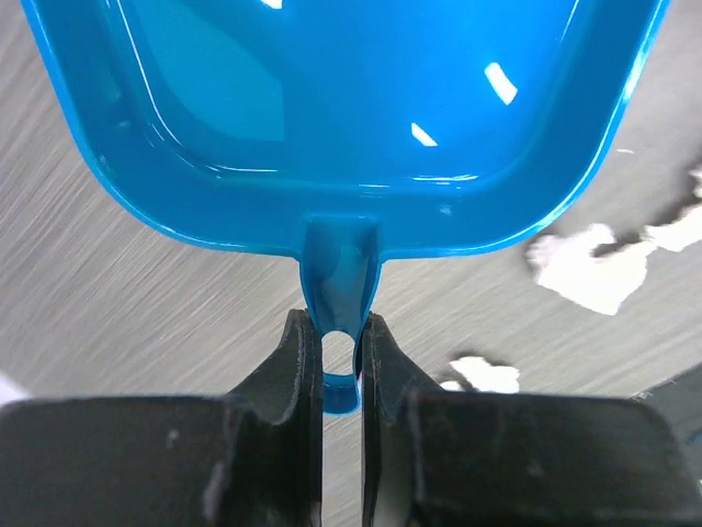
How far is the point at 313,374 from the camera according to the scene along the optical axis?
3.56 inches

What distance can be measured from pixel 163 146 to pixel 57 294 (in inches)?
12.12

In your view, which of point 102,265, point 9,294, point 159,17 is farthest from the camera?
point 9,294

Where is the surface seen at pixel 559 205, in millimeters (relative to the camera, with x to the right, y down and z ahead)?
(47, -13, 96)

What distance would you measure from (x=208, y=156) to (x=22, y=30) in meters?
0.255

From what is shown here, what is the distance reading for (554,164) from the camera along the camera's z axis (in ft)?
0.329

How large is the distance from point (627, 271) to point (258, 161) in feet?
0.904

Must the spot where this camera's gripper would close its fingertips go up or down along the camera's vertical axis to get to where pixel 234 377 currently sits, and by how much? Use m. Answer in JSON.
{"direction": "down", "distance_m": 0.075}

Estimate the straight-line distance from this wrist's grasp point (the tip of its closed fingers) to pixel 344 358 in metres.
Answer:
0.199

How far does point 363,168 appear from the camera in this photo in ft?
0.374

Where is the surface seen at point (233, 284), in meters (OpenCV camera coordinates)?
(-0.089, 0.014, 0.324)

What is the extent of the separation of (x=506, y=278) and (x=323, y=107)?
0.230 meters

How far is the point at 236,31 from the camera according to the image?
9.5 cm

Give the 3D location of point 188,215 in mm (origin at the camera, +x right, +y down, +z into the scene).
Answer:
(-41, -12, 106)

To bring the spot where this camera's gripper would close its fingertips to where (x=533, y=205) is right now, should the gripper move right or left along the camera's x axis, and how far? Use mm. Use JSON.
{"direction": "right", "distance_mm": 46}

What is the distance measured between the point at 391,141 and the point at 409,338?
237mm

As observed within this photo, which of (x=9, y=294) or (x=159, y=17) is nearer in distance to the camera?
(x=159, y=17)

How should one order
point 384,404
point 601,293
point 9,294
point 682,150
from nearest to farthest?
point 384,404 < point 682,150 < point 601,293 < point 9,294

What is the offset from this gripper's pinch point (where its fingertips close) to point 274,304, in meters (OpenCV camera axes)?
(-0.055, 0.011, 0.178)

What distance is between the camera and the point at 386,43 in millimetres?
97

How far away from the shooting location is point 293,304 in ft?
1.069

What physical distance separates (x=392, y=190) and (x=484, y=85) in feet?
0.111

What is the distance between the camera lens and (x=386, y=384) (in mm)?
82

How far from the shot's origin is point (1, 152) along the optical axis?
30.0 cm

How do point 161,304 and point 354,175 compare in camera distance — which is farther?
point 161,304

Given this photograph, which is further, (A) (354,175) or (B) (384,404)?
(A) (354,175)

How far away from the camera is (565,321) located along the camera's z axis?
308 millimetres
